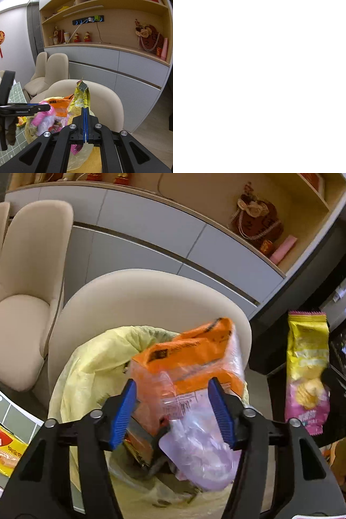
- Hey, which is nearer the camera, the crinkled yellow-pink snack packet at <82, 95> or point <36, 61>?
- The crinkled yellow-pink snack packet at <82, 95>.
- I'm trying to figure out if point <121, 66> or point <95, 84> is closer to the camera. Which?
- Point <95, 84>.
- How far do you reckon the crinkled yellow-pink snack packet at <82, 95> is from point <73, 35>?
- Roughly 121.5 centimeters.
